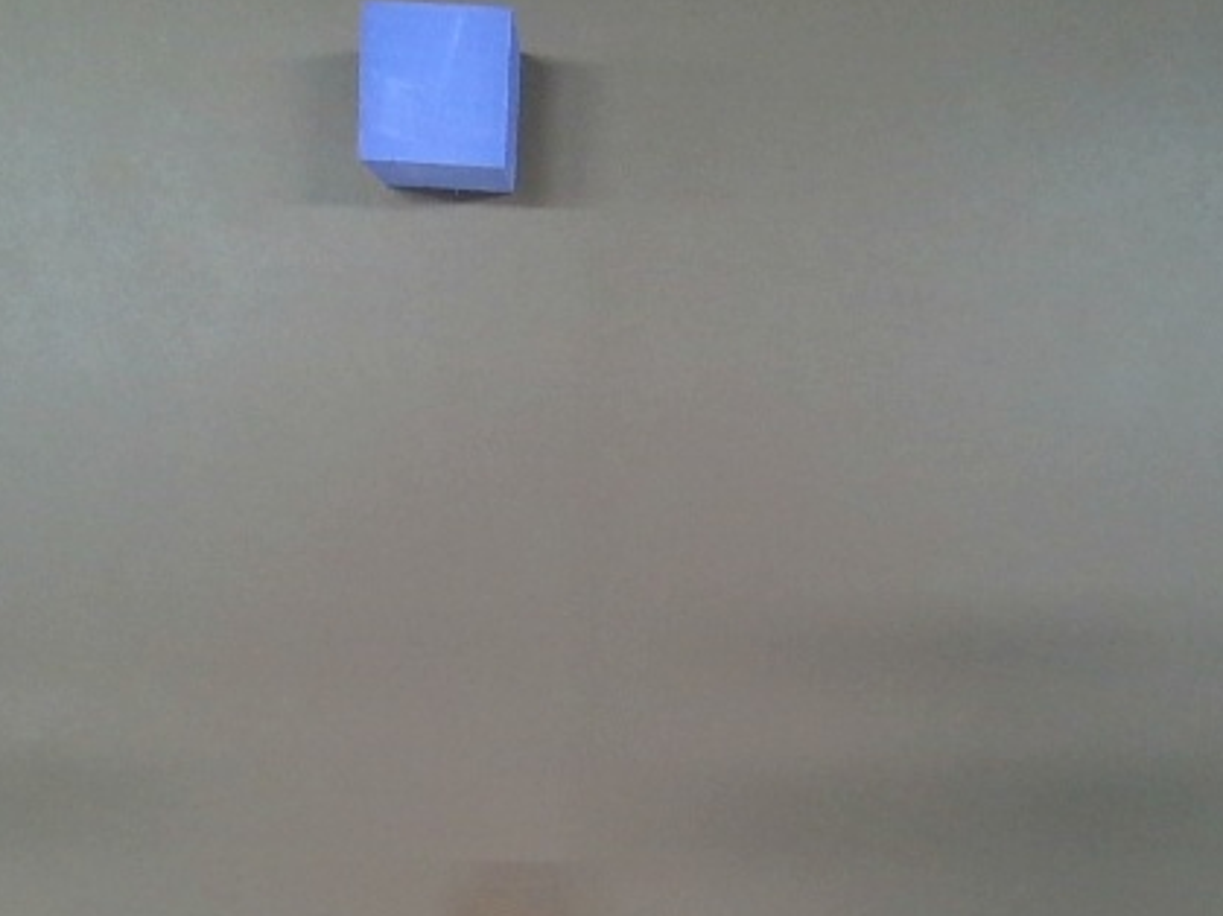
1. With the gripper opened to 4.3in, will the blue block fit between the fingers? True or false?
True
2. Checking: how far is the blue block from my camera right now in inches? Roughly is fine.
Around 17in
